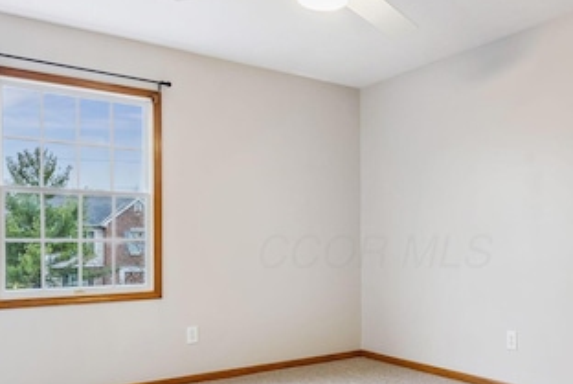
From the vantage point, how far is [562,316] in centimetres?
337

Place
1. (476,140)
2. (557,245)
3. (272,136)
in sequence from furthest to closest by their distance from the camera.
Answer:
(272,136), (476,140), (557,245)

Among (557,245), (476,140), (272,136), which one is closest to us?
(557,245)

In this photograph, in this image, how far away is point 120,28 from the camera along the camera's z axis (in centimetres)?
415

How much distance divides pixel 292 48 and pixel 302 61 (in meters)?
0.31

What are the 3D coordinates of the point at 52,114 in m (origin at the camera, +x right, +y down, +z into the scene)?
(-1.54, -0.49, 4.17)

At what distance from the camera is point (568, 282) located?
11.0 feet

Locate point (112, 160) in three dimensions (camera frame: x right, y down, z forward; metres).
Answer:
(-1.21, -0.20, 4.33)

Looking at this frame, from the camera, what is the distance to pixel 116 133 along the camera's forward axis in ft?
14.4

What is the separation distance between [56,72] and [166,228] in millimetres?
1249

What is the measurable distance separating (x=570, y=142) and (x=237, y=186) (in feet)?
8.33

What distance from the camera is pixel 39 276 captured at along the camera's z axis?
4008 mm

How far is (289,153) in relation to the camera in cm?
494

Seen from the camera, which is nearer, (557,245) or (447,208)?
(557,245)

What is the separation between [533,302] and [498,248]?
1.54 feet

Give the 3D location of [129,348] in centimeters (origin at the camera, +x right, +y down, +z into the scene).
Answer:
(-110, 114, 416)

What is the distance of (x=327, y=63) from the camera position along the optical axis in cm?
467

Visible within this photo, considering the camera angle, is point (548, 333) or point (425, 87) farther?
point (425, 87)

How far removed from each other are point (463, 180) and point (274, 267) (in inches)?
68.4

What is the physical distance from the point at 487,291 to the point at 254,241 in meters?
1.93

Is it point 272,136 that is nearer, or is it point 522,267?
point 522,267

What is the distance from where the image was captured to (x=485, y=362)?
3.90 m

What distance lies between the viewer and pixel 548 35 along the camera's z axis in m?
3.62
